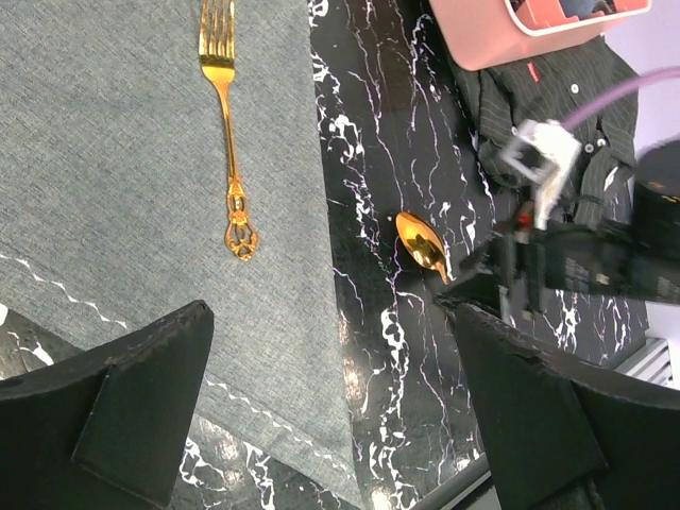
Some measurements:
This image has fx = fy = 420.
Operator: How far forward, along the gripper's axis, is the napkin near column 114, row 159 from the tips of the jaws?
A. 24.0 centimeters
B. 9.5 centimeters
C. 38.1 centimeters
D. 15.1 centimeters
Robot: D.
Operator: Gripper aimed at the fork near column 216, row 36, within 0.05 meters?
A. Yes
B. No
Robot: B.
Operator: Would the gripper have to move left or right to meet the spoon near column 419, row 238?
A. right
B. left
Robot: A.
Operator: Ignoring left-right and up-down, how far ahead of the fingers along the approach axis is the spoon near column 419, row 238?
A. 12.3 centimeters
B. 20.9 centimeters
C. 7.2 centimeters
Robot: B.
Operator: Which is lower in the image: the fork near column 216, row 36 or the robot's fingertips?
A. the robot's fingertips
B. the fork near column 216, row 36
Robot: A.
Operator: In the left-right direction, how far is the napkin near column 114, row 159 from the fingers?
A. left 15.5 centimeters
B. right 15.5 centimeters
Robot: A.
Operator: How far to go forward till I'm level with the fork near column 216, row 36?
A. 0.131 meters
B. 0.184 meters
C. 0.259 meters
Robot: C.
